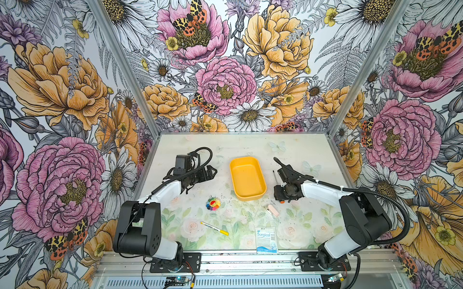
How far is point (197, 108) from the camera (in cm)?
113.2
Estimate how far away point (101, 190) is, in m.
0.768
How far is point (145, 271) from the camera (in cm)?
73.9
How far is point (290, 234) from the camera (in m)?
0.828
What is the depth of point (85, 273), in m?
0.685
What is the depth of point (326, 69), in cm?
95.3
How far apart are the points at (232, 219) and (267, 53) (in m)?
0.818
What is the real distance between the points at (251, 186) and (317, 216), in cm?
35.2
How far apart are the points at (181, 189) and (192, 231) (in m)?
0.295
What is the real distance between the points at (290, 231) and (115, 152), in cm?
89.0
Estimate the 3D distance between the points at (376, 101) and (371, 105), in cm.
3.6
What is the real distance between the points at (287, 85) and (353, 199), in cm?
72.9
